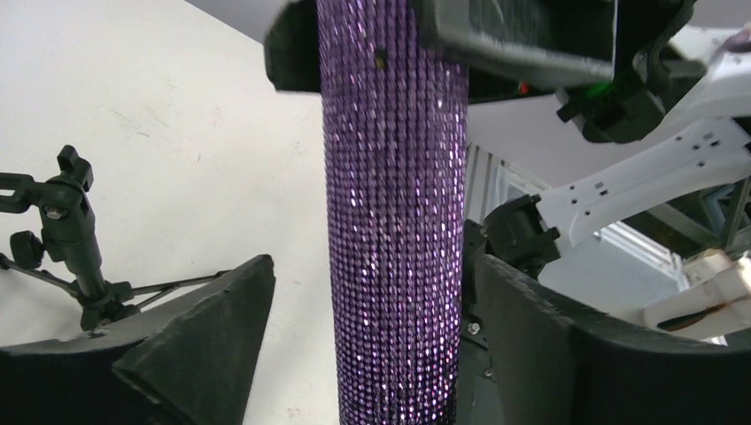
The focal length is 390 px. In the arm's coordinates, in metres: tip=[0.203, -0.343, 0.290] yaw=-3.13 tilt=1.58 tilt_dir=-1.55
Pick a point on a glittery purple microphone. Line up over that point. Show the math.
Glittery purple microphone: at (395, 92)
Spot straight below the gripper: (255, 418)
Offset right in the picture ≈ -0.026 m (measured parallel to the ground, though from here the point appears right of the landing spot)
Offset up in the picture ≈ -0.005 m (measured parallel to the ground, though from here the point appears above the landing spot)
Picture right, in the arm's axes = (cos(yaw), sin(yaw)) = (cos(-3.13), sin(-3.13)) = (-1.000, -0.012)
Picture up, in the arm's axes = (-sin(yaw), cos(yaw)) = (0.012, -1.000)
Move = offset right × picture right + offset up × picture up = -0.026 × (-1.000, -0.012) + (-0.005) × (0.012, -1.000) = (0.026, 0.005) m
Goal = tip + move = (0.203, -0.343) + (0.026, 0.005) = (0.229, -0.338) m
Distance to move = √(0.026² + 0.005²) = 0.026 m
Lined up to begin with (within 0.02 m)? 0.026 ≥ 0.02, so no
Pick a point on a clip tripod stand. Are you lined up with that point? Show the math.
Clip tripod stand: at (56, 195)
Spot straight below the gripper: (255, 418)
Offset right in the picture ≈ -0.141 m
Offset up in the picture ≈ 0.045 m
Picture right, in the arm's axes = (cos(yaw), sin(yaw)) = (cos(-3.13), sin(-3.13)) = (-1.000, -0.012)
Picture up, in the arm's axes = (-sin(yaw), cos(yaw)) = (0.012, -1.000)
Move = offset right × picture right + offset up × picture up = -0.141 × (-1.000, -0.012) + 0.045 × (0.012, -1.000) = (0.142, -0.043) m
Goal = tip + move = (0.203, -0.343) + (0.142, -0.043) = (0.345, -0.386) m
Distance to move = √(0.142² + (-0.043)²) = 0.148 m
Lined up (within 0.02 m)? 0.148 ≥ 0.02, so no
